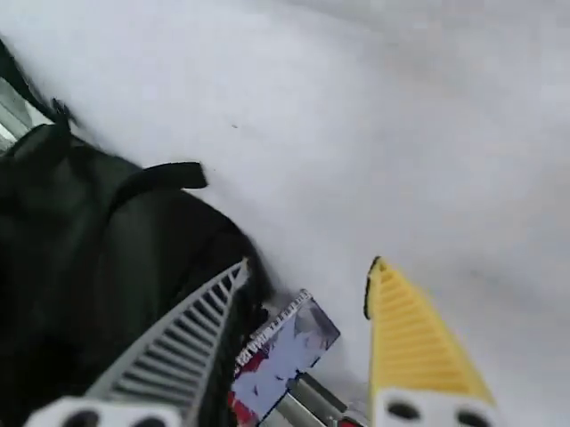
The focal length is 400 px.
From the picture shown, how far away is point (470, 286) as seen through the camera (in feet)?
0.552

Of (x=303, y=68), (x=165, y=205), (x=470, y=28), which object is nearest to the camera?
(x=470, y=28)

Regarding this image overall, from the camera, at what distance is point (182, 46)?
0.630ft

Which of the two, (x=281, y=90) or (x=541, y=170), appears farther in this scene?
(x=281, y=90)

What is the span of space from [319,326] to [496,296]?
0.447 feet

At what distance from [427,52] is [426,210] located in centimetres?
6.1

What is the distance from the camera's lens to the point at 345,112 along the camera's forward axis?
6.05 inches

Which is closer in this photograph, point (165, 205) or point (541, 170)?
point (541, 170)

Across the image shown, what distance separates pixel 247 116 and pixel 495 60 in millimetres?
111

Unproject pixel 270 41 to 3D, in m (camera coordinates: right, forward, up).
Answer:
(-0.003, 0.157, 0.066)

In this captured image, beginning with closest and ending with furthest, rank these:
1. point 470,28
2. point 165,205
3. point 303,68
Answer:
point 470,28 → point 303,68 → point 165,205

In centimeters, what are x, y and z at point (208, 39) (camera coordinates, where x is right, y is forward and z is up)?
(-3.1, 17.8, 7.5)

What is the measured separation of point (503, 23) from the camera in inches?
4.11

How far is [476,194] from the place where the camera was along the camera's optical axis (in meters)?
0.139

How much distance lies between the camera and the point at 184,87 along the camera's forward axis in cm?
21.1

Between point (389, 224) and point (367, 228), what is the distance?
1.3 cm

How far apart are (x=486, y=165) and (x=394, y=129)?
3.3 cm

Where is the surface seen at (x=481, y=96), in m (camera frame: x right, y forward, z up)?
(0.059, 0.119, 0.034)

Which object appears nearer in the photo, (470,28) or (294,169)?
(470,28)

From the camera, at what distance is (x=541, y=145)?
11.6 cm

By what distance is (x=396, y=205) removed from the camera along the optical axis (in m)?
0.166

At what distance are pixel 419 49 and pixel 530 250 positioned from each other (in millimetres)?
78

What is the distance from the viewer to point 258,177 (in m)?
0.218
